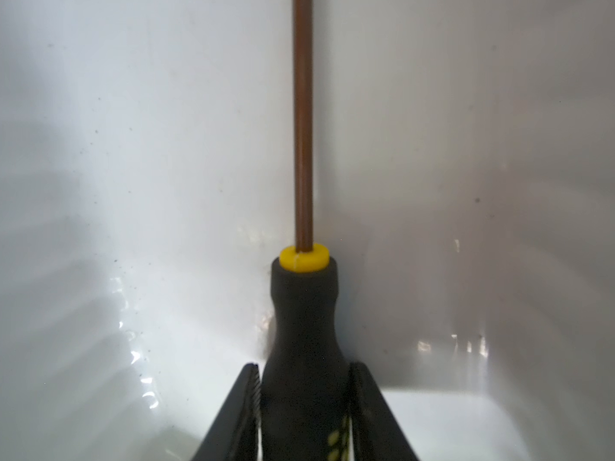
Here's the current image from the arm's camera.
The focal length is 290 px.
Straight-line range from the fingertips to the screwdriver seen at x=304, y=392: 1.7 centimeters.
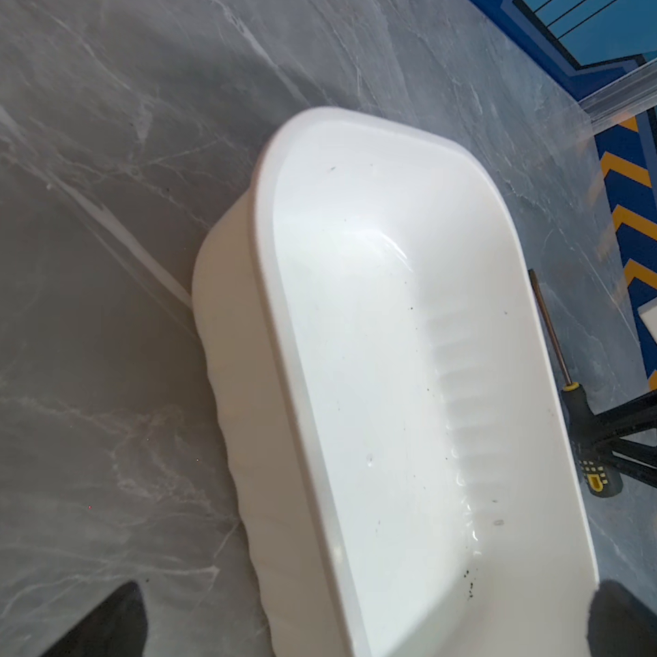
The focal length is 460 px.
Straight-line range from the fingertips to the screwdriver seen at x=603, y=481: 35.6 centimeters.
